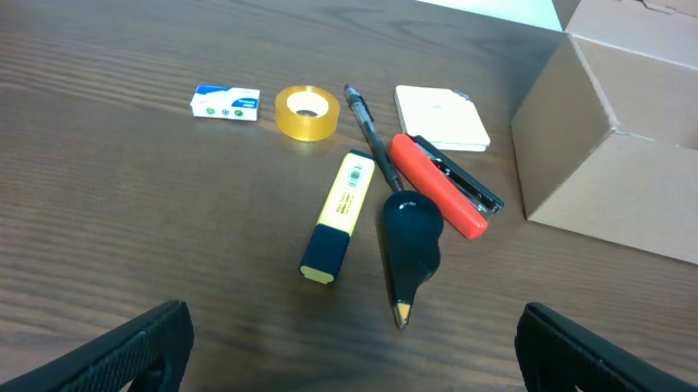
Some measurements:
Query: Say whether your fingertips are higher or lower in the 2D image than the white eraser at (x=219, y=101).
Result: In the 2D image, the fingertips appear lower than the white eraser at (x=219, y=101).
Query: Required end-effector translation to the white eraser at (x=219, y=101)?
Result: The fingertips will meet the white eraser at (x=219, y=101) after a gripper-frame move of 0.109 m left, 0.014 m up and 0.227 m forward.
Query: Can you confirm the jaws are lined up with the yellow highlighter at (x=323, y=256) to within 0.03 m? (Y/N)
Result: N
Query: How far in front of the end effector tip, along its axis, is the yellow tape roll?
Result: The yellow tape roll lies ahead of the gripper tips, along the gripper axis, by 0.244 m.
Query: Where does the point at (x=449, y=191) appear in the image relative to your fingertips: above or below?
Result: In the image, the point at (x=449, y=191) is above the fingertips.
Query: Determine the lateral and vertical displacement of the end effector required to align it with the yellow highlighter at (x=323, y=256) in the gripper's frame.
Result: In the tool frame, pointing the fingers straight at the yellow highlighter at (x=323, y=256) calls for a shift of 0.017 m left and 0.058 m down.
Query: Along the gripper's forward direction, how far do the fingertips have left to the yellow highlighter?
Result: Ignoring sideways offset, the yellow highlighter is ahead of the fingertips along the tool axis by 0.110 m.
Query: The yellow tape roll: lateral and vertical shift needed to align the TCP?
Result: Relative to where the gripper currently aims, the yellow tape roll lies 0.039 m left and 0.008 m up.
